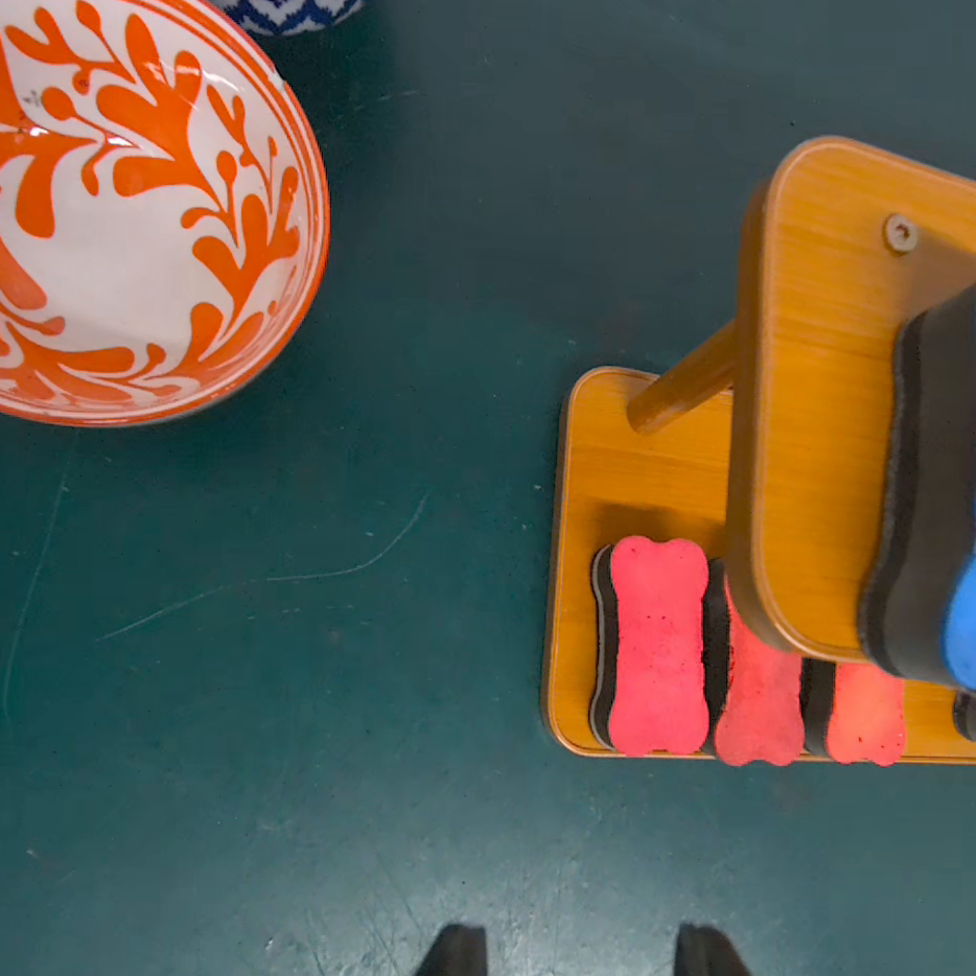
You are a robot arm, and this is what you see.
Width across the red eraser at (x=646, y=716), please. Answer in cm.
3.6
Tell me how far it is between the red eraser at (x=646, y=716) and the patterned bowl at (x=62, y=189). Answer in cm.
23.1
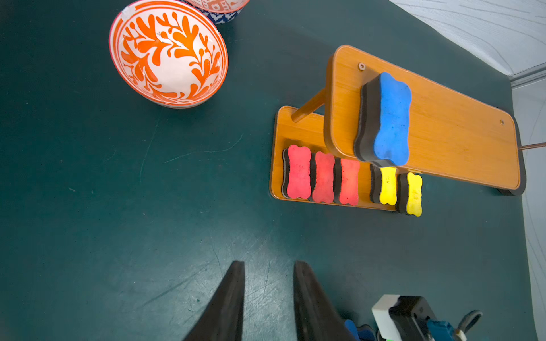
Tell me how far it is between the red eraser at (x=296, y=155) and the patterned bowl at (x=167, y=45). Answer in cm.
20.9
